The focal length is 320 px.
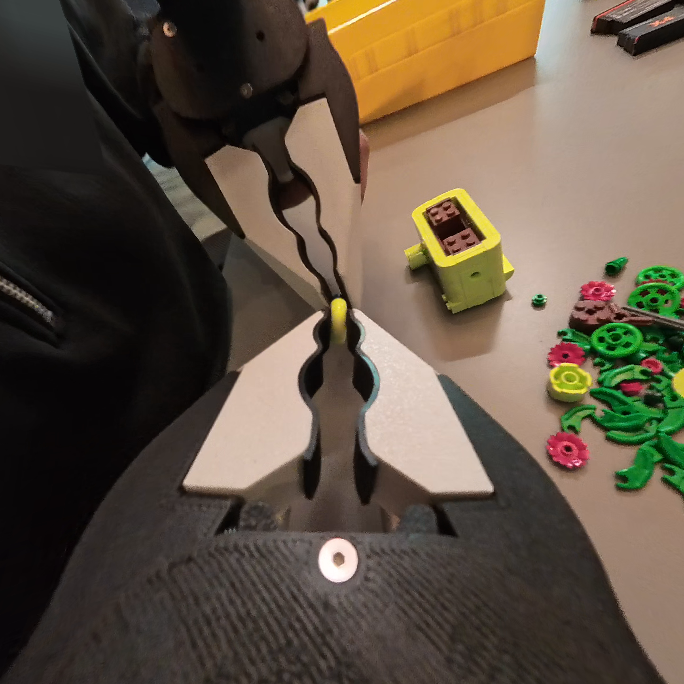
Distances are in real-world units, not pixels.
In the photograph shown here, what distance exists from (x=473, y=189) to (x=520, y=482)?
0.268 metres

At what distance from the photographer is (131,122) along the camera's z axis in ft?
0.876

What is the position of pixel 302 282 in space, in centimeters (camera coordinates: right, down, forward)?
(-2.0, -3.0, 15.8)

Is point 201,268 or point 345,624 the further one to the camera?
point 201,268

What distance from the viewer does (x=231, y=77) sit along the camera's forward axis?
5.58 inches

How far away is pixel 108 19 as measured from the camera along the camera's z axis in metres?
0.232

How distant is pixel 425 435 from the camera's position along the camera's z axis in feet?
0.248

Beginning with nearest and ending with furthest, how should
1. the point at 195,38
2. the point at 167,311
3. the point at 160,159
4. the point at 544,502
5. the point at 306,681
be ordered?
the point at 306,681
the point at 544,502
the point at 195,38
the point at 167,311
the point at 160,159

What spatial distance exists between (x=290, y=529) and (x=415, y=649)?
13.9 centimetres

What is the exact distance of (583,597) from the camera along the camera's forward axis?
0.050 meters

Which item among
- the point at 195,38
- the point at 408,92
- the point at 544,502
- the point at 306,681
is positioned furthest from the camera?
the point at 408,92

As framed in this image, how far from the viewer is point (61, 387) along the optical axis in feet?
0.451

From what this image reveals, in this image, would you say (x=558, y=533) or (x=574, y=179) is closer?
(x=558, y=533)

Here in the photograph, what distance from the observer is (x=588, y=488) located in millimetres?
133

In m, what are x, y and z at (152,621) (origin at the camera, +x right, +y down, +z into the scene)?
(-0.026, 0.038, 0.044)

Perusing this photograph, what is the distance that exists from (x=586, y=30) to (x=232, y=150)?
1.554 ft

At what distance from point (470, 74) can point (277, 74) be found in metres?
0.361

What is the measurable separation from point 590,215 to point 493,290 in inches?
3.73

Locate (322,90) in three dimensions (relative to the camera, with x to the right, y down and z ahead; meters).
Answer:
(-0.009, -0.115, 0.145)

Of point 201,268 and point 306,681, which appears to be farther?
point 201,268

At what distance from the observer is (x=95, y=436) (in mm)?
151

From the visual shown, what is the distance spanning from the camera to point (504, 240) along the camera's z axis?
22.6 cm

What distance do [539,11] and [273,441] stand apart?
0.507 meters
